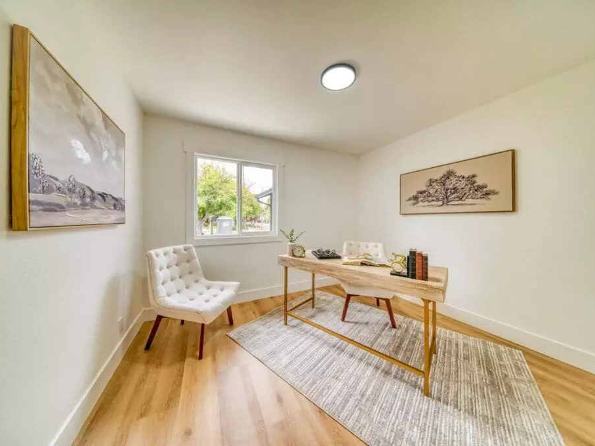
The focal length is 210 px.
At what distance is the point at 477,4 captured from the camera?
3.75 feet

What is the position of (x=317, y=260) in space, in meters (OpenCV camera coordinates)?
(0.21, 0.37, 2.10)

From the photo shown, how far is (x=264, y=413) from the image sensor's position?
1.26m

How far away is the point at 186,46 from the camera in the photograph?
1.47 m

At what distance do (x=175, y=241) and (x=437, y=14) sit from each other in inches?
120

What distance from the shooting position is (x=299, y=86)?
1.86 metres

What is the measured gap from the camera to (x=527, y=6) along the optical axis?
116cm

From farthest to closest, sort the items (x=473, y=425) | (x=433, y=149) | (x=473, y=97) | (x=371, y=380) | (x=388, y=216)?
(x=388, y=216) → (x=433, y=149) → (x=473, y=97) → (x=371, y=380) → (x=473, y=425)

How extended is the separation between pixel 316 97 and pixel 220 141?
4.67 ft

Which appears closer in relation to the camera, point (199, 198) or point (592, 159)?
point (592, 159)

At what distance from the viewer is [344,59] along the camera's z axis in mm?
1556

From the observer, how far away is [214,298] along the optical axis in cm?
201

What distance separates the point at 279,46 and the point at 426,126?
7.11 ft

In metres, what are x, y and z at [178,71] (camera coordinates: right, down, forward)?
(-0.96, -1.24, 1.70)

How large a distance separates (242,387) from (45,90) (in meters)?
1.94

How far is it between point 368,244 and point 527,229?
1.47 meters

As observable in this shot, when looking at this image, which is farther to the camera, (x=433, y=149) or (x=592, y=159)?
(x=433, y=149)

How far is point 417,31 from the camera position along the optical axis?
1.30 m

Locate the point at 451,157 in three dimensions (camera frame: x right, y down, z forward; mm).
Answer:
(1851, -786, 2445)

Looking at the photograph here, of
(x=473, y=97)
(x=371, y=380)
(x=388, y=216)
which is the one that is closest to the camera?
(x=371, y=380)

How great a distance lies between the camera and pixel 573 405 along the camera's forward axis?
128 cm

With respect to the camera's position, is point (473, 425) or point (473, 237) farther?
point (473, 237)

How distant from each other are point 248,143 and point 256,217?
1046 mm
